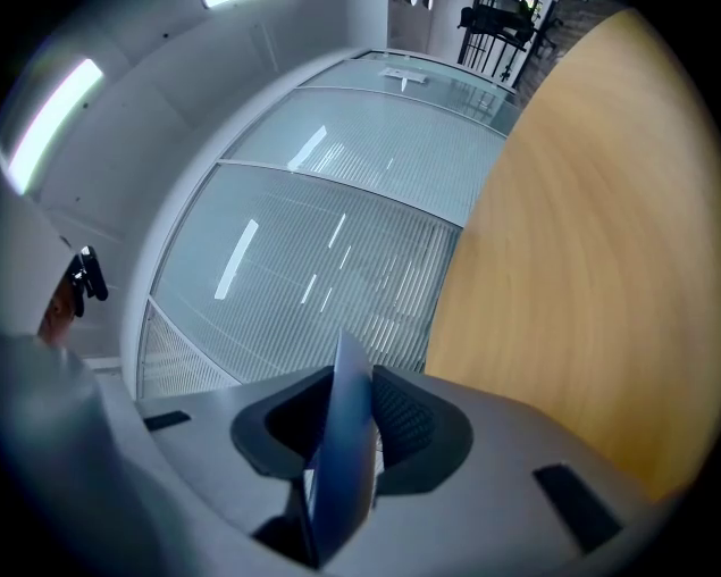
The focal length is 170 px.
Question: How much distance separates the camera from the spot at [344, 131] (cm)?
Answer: 84.7cm or so.

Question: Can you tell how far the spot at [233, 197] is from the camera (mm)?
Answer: Maybe 812mm.

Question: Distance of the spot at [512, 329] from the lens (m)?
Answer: Estimated at 0.231m.

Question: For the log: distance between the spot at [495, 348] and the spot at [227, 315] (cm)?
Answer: Straight line: 101.2cm.

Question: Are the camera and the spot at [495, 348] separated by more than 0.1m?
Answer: yes

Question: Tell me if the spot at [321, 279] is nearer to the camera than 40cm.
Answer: no

